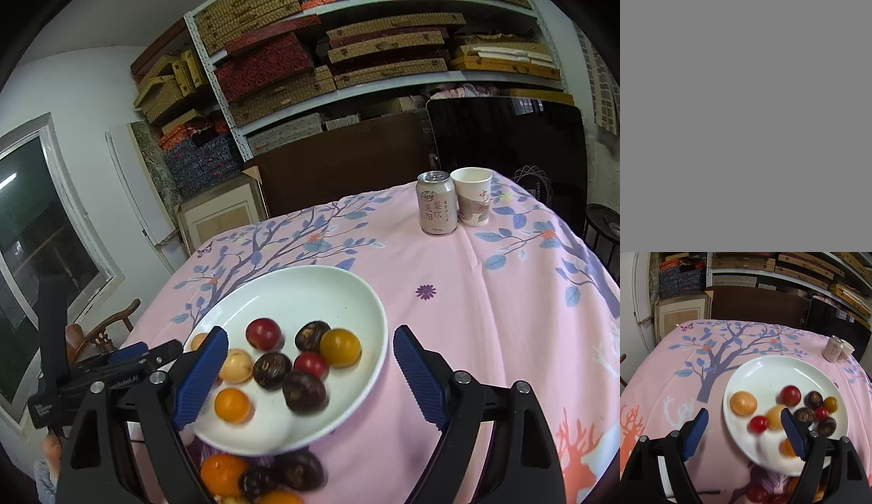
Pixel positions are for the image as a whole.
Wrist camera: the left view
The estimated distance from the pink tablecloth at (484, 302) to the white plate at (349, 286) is 16.5 cm.
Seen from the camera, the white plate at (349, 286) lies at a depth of 28.4 cm.
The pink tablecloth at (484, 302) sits 21.3 cm from the camera.
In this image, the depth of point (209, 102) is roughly 122.9 cm.
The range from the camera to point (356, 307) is 26.5 cm.
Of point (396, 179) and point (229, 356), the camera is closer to point (229, 356).
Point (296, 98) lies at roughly 89.6 cm from the camera.
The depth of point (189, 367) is 7.8 cm.
